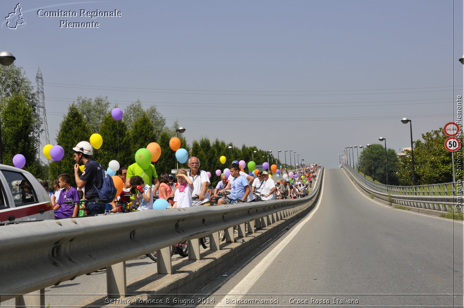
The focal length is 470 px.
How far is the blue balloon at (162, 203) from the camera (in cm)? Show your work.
Endpoints: (152, 205), (169, 205)
Real size ≈ 35.7 cm
Apparent size = 169 - 152 = 17 px
Depth = focal length · real size / apparent size = 470 · 35.7 / 17 = 987.0 cm
